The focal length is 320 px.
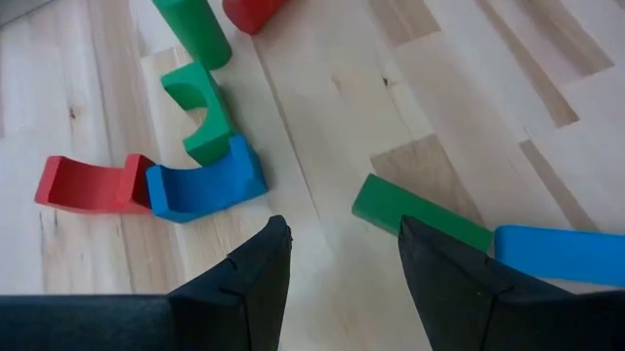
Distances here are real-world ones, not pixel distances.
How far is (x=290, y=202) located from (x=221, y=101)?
0.253 feet

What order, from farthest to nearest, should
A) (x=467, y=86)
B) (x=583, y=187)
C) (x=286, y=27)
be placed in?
(x=286, y=27), (x=467, y=86), (x=583, y=187)

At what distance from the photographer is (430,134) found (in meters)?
0.204

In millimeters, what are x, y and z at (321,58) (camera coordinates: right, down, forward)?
(4, -88, 231)

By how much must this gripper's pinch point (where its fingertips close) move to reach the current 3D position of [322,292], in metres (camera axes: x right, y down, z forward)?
(-0.006, 0.046, 0.069)

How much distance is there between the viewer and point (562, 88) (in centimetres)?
20.6

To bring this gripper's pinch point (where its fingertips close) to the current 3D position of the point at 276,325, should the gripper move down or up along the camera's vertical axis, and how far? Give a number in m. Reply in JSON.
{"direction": "down", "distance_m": 0.019}

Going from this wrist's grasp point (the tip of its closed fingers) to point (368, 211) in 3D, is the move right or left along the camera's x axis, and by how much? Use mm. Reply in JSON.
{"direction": "right", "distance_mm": 20}

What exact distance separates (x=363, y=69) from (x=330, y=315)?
0.163 meters

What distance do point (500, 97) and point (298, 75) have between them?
0.138 metres

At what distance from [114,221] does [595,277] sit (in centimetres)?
27.5

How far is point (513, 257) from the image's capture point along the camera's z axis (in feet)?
0.531

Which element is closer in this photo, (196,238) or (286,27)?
(196,238)

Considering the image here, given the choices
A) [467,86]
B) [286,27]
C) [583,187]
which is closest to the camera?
[583,187]

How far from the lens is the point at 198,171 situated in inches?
7.76

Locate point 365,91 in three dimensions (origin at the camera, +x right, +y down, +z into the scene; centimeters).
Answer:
(3.5, -6.1, 21.9)

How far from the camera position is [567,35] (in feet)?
0.717

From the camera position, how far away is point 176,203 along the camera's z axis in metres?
0.181

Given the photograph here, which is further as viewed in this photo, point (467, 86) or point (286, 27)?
point (286, 27)

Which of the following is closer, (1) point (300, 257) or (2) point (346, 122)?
(1) point (300, 257)

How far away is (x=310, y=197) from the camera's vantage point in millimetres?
197

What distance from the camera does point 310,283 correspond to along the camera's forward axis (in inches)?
7.12

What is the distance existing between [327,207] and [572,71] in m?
0.188

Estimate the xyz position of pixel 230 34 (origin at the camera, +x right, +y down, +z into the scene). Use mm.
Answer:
(-66, -113, 247)

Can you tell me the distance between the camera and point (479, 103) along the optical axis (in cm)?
20.8

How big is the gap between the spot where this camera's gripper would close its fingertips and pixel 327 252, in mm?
80

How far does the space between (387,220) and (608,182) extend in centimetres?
13.4
